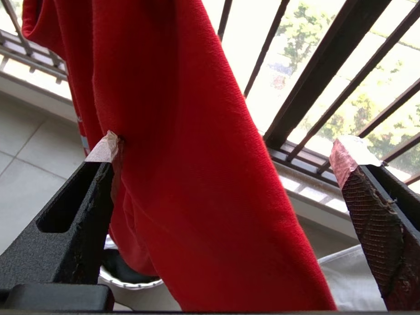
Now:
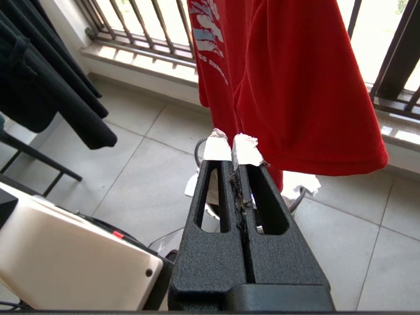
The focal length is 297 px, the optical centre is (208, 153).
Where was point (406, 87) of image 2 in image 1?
[289, 139]
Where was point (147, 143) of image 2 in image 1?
[18, 166]
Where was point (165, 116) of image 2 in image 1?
[43, 133]
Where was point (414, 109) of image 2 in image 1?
[293, 161]
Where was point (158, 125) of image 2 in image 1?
[33, 145]
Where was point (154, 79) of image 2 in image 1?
[31, 92]
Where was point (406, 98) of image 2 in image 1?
[288, 149]
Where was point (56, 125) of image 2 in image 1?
out of view
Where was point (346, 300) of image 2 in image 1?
out of view
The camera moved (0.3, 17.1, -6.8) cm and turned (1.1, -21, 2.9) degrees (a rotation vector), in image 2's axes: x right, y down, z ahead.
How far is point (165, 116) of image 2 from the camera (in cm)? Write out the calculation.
Match in image 1: (43, 133)
Lens distortion: small
Without the rotation = (43, 133) rotated by (-1.1, 21, -2.9) degrees = (165, 146)
Shift in y = 146 - 116 = 30 px
Pixels from centre = 146 - 153 = -7 px
Depth = (focal length · move down - pixels from centre · move ahead) / shift = (297 · 17.1 - (-7) · (-6.8)) / 30 = (5078.7 - 47.6) / 30 = 5031.1 / 30 = 167.7 cm
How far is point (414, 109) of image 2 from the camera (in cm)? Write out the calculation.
Match in image 1: (293, 161)
Lens distortion: small
Without the rotation = (293, 161) rotated by (-1.1, 21, -2.9) degrees = (432, 161)
Shift in y = 161 - 109 = 52 px
Pixels from centre = 161 - 153 = 8 px
Depth = (focal length · move down - pixels from centre · move ahead) / shift = (297 · 17.1 - 8 · (-6.8)) / 52 = (5078.7 - (-54.4)) / 52 = 5133.1 / 52 = 98.7 cm
